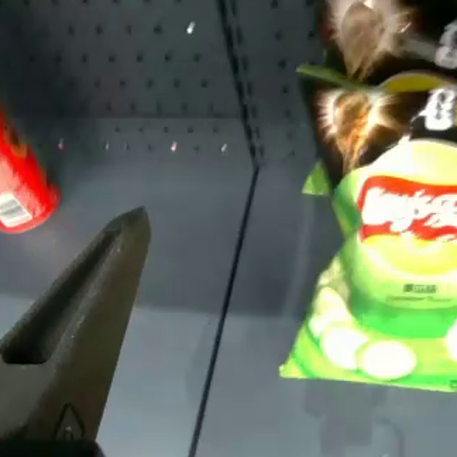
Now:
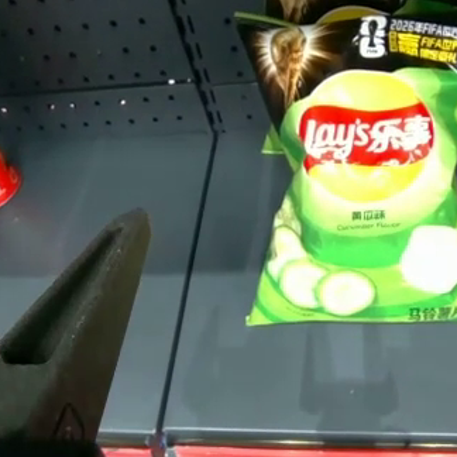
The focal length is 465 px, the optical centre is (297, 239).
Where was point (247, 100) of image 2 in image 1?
[292, 138]
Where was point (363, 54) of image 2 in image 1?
[428, 126]
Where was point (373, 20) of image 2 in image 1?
[440, 93]
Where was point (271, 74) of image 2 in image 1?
[331, 135]
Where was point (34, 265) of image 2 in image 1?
hidden
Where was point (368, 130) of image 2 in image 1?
[428, 204]
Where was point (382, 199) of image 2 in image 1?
[436, 274]
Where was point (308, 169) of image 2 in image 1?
[363, 238]
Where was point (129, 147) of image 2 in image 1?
[169, 174]
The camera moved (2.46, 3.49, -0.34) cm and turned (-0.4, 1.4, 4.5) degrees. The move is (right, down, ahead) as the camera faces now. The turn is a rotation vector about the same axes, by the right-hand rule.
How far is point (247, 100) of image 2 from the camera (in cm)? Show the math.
In image 1: (292, 138)
Lens distortion: small
With the camera's turn undone = (292, 138) rotated by (0.4, -1.4, -4.5) degrees = (273, 136)
Parallax in y = 136 − 100 = 36 px
Pixels from centre = 136 − 239 = -103 px
Depth = (focal length × move down − pixels from centre × move ahead) / parallax = (465 × 3.49 − (-103) × (-0.34)) / 36 = (1622.85 − 35.02) / 36 = 1587.83 / 36 = 44.1 cm
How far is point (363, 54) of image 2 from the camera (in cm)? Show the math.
In image 1: (428, 126)
Lens distortion: small
With the camera's turn undone = (428, 126) rotated by (0.4, -1.4, -4.5) degrees = (407, 114)
Parallax in y = 114 − 54 = 60 px
Pixels from centre = 114 − 239 = -125 px
Depth = (focal length × move down − pixels from centre × move ahead) / parallax = (465 × 3.49 − (-125) × (-0.34)) / 60 = (1622.85 − 42.5) / 60 = 1580.35 / 60 = 26.3 cm
